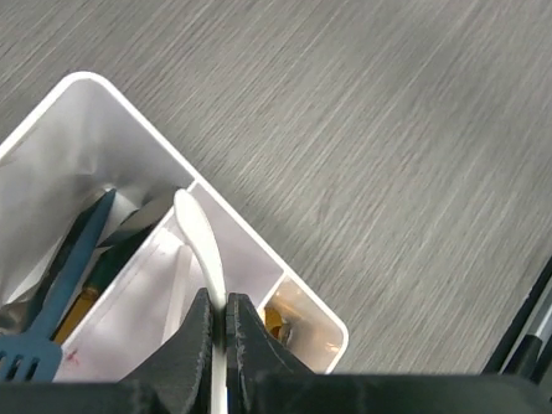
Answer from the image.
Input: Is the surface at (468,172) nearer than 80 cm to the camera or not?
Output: yes
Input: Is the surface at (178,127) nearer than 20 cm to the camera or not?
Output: no
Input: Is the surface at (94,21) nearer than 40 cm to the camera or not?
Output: yes
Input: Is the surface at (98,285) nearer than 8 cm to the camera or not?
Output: no
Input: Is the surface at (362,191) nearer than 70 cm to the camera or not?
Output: yes
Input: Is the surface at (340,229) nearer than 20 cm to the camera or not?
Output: no
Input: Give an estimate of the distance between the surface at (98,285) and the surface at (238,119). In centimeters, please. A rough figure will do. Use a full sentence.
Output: A string stretched from the surface at (98,285) to the surface at (238,119) would measure 15 cm.
